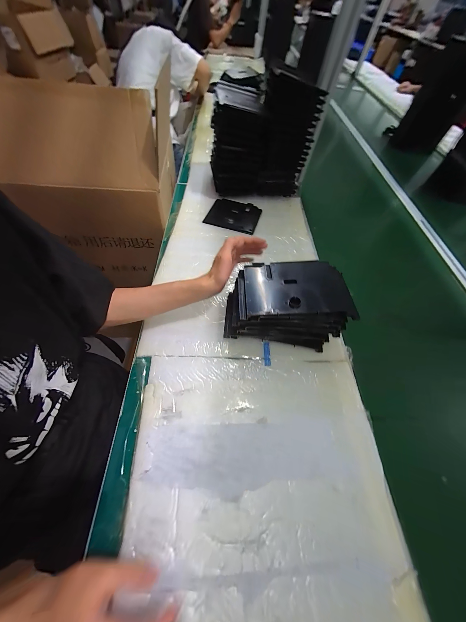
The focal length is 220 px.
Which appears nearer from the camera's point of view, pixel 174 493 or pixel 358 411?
pixel 174 493

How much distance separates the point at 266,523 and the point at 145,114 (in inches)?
30.89

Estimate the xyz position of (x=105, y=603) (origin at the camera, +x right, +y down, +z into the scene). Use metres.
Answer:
(-0.128, 0.294, 0.218)

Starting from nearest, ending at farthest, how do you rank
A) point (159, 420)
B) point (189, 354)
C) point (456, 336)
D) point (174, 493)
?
1. point (174, 493)
2. point (159, 420)
3. point (189, 354)
4. point (456, 336)

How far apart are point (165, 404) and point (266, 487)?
8.00 inches

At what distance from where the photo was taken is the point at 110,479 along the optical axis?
32.9cm

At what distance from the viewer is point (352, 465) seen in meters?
0.34

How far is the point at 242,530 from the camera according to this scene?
0.982ft

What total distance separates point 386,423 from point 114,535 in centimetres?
67.9

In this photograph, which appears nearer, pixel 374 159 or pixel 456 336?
pixel 456 336

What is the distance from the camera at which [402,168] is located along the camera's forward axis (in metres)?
1.15

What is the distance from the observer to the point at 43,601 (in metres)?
0.22

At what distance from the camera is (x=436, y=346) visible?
0.56 m

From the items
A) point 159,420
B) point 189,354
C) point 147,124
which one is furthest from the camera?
point 147,124

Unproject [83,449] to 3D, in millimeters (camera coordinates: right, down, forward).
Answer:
(-238, 221, 344)

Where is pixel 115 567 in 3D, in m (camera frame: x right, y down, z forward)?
(-0.131, 0.286, 0.241)

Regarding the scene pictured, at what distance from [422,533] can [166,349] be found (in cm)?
69.8

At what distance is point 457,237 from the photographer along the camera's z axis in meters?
1.03

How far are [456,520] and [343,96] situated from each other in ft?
8.23

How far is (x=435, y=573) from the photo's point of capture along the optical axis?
43.1 centimetres

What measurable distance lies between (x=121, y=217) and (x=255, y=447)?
64.8 cm

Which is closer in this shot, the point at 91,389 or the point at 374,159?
the point at 91,389

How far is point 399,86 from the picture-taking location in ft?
5.50
